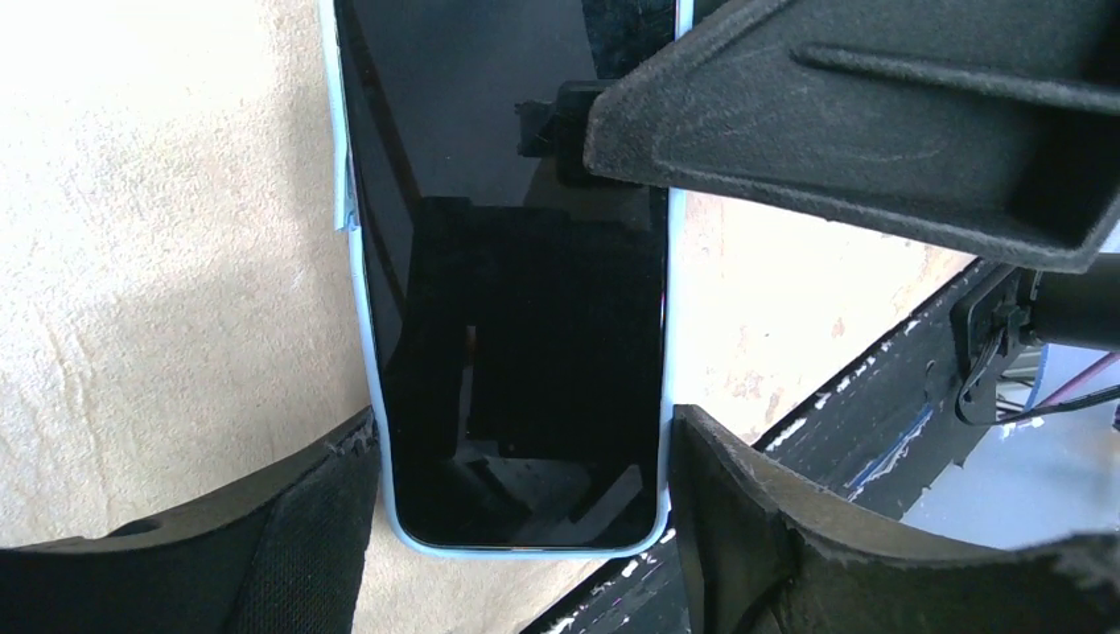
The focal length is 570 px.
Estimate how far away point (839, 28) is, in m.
0.084
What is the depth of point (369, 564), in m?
0.158
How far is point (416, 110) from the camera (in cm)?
11.6
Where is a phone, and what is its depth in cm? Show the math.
Position in the image: (511, 258)
Edge pixels: (354, 278), (671, 278)
Apparent span = 671 - 354 = 317 px
Physical span ≈ 7.0 cm
Distance = focal length × physical span / apparent span = 570 × 7.0 / 317 = 12.6 cm
